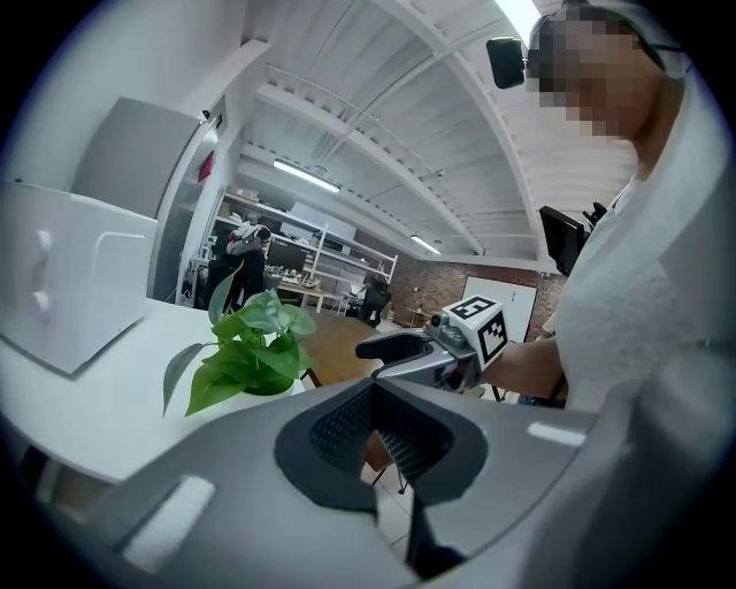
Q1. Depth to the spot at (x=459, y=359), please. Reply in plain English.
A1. The camera sees the spot at (x=459, y=359) at a depth of 0.19 meters.

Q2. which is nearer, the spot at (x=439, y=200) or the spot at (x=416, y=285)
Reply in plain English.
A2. Of the spot at (x=439, y=200) and the spot at (x=416, y=285), the shallower in depth is the spot at (x=439, y=200).

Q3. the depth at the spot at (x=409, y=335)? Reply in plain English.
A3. From the viewpoint of this photo, the spot at (x=409, y=335) is 0.26 meters away.

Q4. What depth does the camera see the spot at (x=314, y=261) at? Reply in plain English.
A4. The z-distance from the camera to the spot at (x=314, y=261) is 3.25 meters.

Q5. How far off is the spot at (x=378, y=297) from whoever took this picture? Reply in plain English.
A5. The range from the camera to the spot at (x=378, y=297) is 2.94 meters.

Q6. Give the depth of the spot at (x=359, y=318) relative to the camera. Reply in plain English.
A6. The image puts the spot at (x=359, y=318) at a depth of 2.91 meters.

